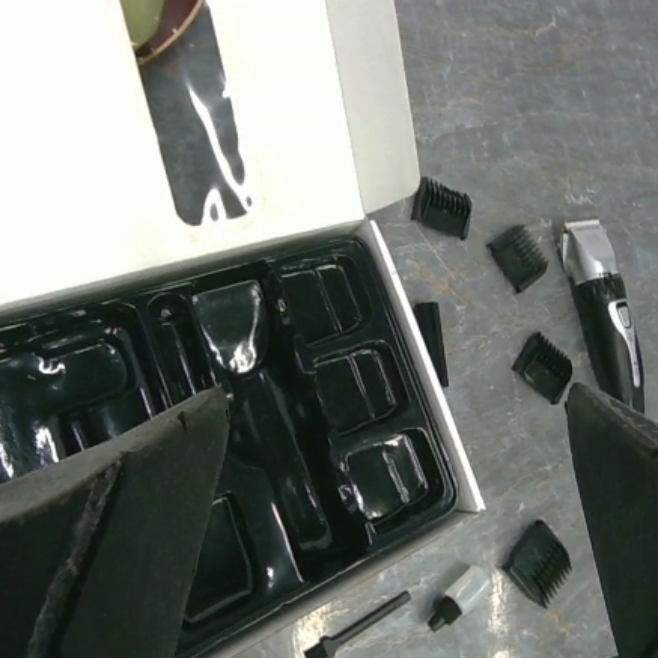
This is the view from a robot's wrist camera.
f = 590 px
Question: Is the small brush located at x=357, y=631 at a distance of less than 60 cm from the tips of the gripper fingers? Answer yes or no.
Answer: Yes

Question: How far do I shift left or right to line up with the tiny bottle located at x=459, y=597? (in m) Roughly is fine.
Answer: 0.04 right

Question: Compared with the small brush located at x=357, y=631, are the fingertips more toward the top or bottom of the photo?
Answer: Top

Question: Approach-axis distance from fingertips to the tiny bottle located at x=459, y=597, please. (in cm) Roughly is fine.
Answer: 4

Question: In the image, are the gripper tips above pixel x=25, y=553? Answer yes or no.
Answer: Yes

